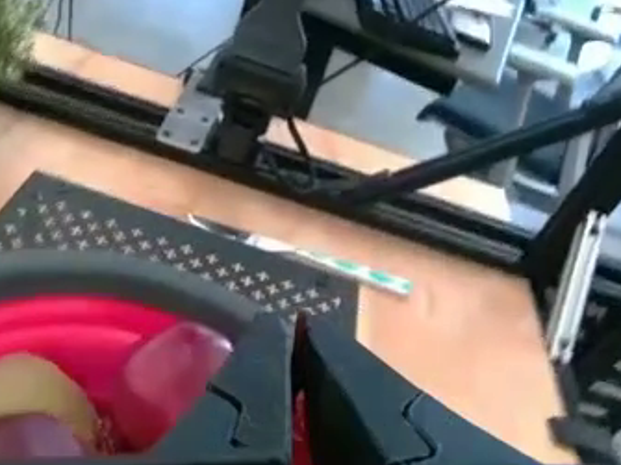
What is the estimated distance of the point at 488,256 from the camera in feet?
2.256

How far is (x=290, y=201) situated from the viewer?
0.656m

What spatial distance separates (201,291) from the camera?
224mm

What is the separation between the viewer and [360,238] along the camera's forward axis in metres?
0.651

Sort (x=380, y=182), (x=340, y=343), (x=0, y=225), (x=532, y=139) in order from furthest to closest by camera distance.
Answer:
(x=380, y=182) → (x=532, y=139) → (x=0, y=225) → (x=340, y=343)

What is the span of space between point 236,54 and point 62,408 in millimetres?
447

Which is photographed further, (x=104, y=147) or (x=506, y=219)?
(x=506, y=219)

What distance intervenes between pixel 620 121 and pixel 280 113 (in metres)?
0.315

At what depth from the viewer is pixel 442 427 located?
0.222 feet

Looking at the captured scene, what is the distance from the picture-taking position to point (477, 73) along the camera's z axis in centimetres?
95.1

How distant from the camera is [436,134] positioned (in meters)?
1.786

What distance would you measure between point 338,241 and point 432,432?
56.7 centimetres

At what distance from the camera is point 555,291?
69.1cm

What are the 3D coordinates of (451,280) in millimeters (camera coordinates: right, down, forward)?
(145, 50, 650)

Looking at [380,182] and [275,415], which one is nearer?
[275,415]

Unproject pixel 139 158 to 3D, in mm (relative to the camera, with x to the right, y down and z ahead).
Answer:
(-183, -79, 623)

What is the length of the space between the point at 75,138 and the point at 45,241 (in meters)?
0.328

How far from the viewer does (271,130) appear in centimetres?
72.7

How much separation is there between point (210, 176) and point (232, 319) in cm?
43.5

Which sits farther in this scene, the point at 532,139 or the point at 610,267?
the point at 610,267

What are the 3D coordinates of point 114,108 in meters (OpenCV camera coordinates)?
(-0.222, -0.140, 0.654)

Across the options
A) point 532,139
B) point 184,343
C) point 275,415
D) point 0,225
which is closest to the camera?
point 275,415

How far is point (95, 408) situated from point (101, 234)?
0.496ft
